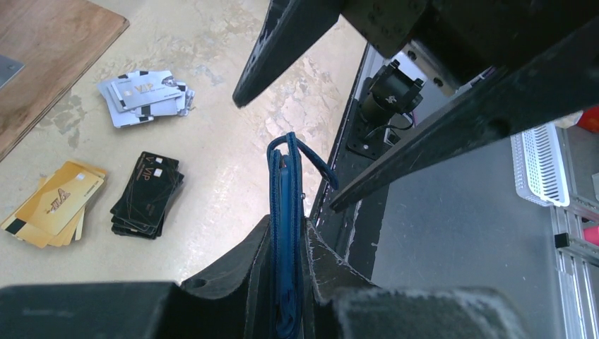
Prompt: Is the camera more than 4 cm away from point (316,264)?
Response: Yes.

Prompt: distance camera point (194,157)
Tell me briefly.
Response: 48.7 cm.

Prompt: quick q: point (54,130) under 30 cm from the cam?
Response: No.

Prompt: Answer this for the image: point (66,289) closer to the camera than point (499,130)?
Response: Yes.

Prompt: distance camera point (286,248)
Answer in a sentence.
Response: The camera is 11.0 cm from point (286,248).

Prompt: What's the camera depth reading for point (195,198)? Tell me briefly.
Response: 46.2 cm.

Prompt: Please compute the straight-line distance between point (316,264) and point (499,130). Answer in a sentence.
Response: They're about 7.8 cm apart.

